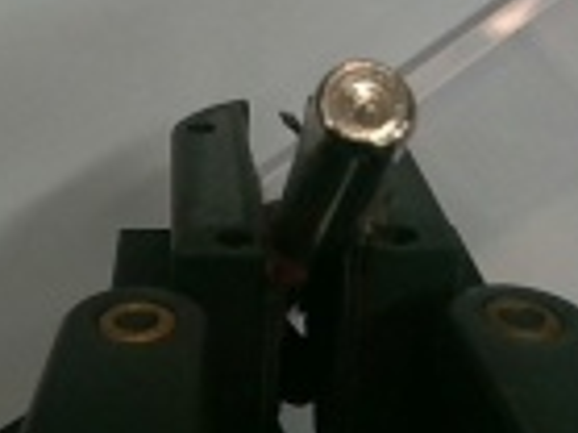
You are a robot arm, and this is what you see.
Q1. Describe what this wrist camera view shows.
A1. A dark gripper reaches up from the bottom of the frame, with a cylinder with a shiny metal end between its jaws. Behind it is a plain pale grey surface, with a clear strip running off toward the upper right. The picture is dim and a bit blurry.

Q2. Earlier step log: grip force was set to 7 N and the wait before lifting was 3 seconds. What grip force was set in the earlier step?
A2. The grip force was set to 7 N.

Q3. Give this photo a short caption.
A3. Gripper holding a metal-ended cylinder

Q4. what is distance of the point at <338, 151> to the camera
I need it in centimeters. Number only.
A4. 7.5

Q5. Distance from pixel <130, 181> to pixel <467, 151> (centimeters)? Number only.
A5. 4.8

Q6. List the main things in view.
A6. Black gripper, metal-ended cylinder, clear strip, pale surface

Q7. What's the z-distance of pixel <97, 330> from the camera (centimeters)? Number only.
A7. 7.3

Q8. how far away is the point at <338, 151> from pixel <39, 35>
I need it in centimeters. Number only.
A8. 7.1

